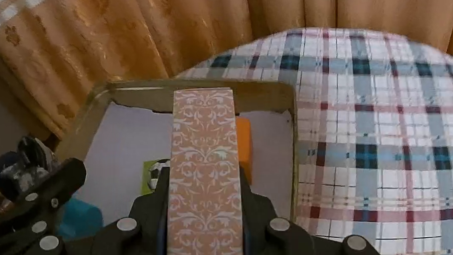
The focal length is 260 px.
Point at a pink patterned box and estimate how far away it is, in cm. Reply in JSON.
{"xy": [205, 238], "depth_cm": 7.8}
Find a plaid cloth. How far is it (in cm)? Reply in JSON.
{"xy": [415, 157], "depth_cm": 16.5}
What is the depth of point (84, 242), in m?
0.071
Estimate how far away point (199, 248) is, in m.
0.076
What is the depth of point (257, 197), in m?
0.092
